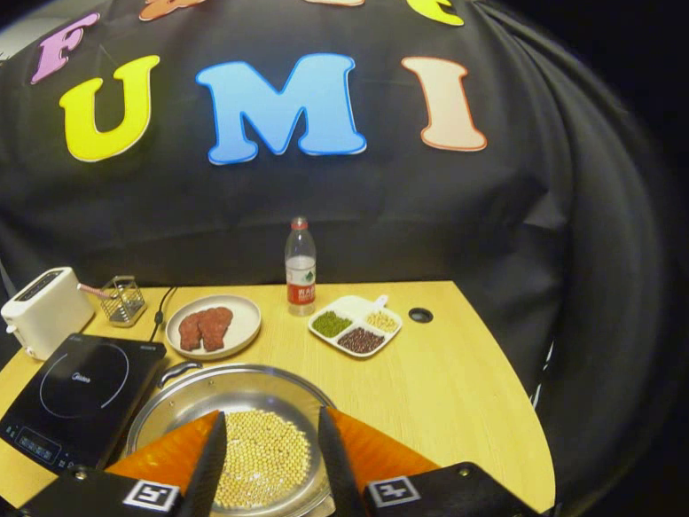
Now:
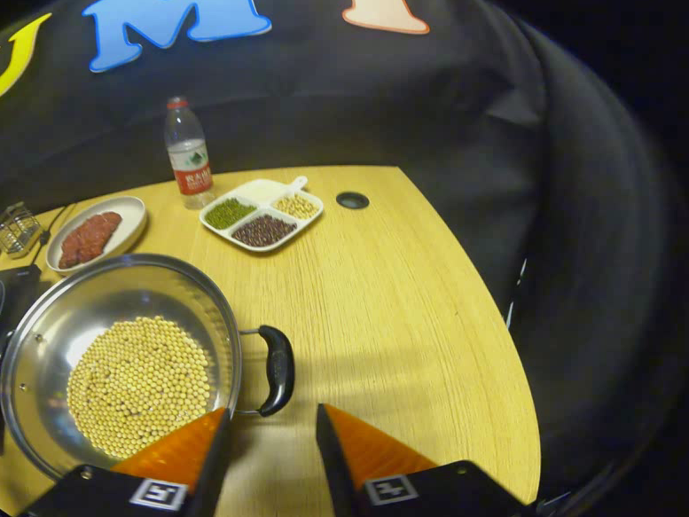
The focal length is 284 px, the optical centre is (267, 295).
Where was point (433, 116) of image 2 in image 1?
[483, 235]
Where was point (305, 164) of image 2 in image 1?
[383, 280]
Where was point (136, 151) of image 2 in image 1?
[245, 251]
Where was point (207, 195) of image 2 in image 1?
[311, 306]
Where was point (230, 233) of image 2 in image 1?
[335, 341]
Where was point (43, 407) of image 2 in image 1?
hidden
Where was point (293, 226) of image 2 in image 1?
[381, 338]
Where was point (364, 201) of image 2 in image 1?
[428, 315]
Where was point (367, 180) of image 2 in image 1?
[430, 295]
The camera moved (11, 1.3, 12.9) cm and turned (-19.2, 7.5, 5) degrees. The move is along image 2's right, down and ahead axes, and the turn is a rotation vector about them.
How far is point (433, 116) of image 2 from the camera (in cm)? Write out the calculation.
Same point in image 1: (483, 235)
Lens distortion: too large to triangulate
Estimated depth ≈ 38.4 cm
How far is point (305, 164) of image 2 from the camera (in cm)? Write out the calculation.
Same point in image 1: (383, 280)
Lens distortion: too large to triangulate
Estimated depth ≈ 52.5 cm
